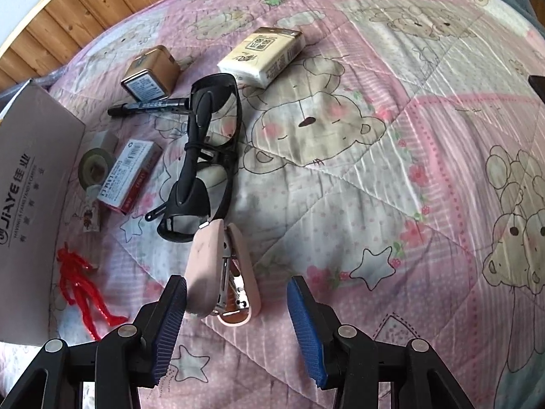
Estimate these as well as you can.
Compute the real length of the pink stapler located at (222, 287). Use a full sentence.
A ruler laid along the pink stapler located at (222, 287) would read about 2.4 inches.

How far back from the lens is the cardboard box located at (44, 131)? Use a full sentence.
The picture puts the cardboard box located at (44, 131) at a depth of 9.6 inches.

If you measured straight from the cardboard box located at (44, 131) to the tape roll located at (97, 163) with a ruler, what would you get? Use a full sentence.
distance from the cardboard box located at (44, 131) to the tape roll located at (97, 163) is roughly 4.3 inches

